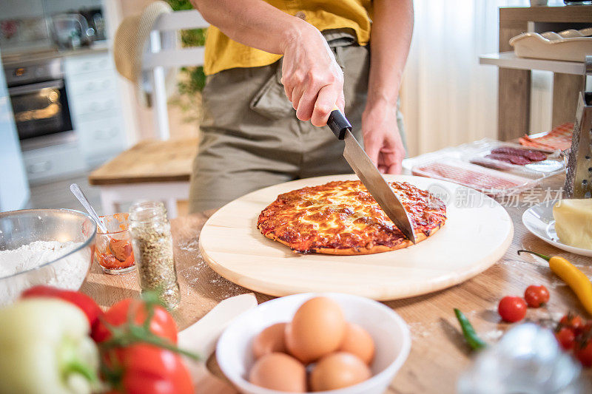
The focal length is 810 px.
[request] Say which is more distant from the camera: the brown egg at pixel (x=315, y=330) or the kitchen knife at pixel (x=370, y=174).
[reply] kitchen knife
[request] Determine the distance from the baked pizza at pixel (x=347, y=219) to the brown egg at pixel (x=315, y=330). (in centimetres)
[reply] 33.0
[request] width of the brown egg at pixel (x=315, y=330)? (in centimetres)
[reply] 4.6
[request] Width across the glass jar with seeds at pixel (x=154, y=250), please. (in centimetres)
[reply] 4.1
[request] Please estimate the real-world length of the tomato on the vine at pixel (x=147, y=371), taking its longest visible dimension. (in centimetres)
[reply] 6.9
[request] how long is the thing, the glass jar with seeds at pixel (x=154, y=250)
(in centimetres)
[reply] 11.5
